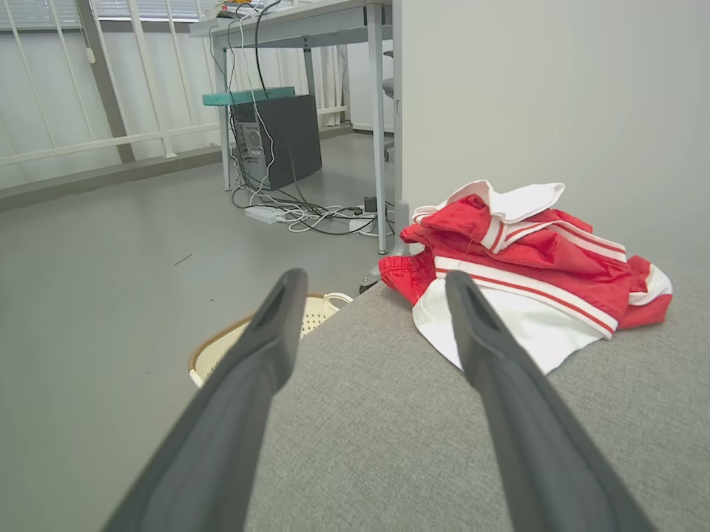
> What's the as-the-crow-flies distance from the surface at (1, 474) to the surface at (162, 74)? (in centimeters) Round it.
about 237 centimeters
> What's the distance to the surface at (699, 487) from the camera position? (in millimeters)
about 178 millimeters
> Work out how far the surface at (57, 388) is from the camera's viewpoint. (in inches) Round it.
about 35 inches
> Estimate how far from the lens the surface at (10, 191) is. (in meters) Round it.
about 2.10 meters
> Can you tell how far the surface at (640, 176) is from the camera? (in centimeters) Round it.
about 62 centimeters
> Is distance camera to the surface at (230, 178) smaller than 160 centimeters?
nope
